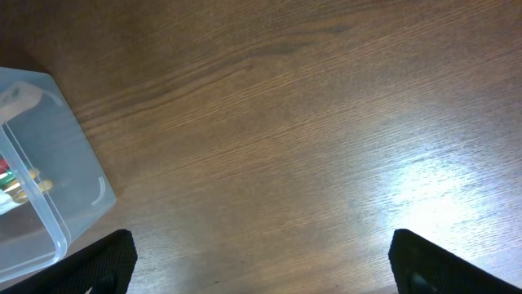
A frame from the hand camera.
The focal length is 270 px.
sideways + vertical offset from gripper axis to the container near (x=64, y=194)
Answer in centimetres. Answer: 18.1 left and 7.1 down
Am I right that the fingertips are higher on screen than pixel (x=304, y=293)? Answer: yes
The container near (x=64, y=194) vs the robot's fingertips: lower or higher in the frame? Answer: higher
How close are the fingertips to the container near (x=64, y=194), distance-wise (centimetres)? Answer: 23.3
